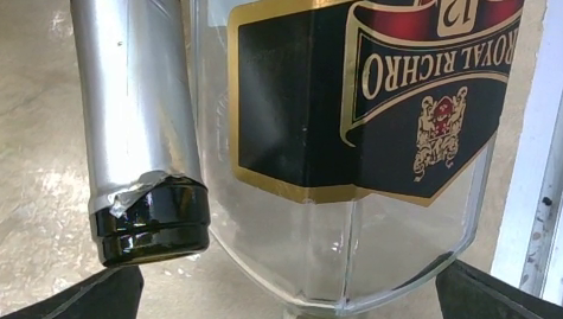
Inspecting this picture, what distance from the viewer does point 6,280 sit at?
0.742 feet

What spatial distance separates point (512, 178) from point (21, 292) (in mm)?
219

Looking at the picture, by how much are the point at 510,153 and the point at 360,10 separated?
158 millimetres

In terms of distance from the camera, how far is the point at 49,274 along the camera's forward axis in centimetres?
22.5

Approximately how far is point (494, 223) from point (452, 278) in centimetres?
9.5

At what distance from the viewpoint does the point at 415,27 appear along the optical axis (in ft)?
0.302

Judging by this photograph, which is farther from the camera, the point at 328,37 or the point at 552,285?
the point at 552,285

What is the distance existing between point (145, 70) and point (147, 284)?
0.130 m

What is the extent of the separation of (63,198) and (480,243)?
181 millimetres

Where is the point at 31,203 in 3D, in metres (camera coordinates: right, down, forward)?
(-0.111, 0.019, 0.230)

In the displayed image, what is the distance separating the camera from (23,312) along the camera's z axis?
101 mm

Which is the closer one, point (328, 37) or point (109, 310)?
point (328, 37)

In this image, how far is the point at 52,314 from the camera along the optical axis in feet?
0.318

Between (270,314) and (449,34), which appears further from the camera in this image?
(270,314)

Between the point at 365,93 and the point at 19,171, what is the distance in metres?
0.194

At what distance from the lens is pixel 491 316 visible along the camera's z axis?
10.7cm

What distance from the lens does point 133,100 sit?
0.115 meters

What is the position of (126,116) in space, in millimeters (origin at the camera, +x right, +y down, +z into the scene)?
(-34, -9, 114)

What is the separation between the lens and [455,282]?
0.130 m

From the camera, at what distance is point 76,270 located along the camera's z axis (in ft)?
0.749

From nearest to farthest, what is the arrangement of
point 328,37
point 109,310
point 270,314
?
1. point 328,37
2. point 109,310
3. point 270,314

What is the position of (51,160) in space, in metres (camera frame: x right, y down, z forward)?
(-0.103, 0.000, 0.232)

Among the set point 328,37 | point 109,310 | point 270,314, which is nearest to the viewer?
point 328,37
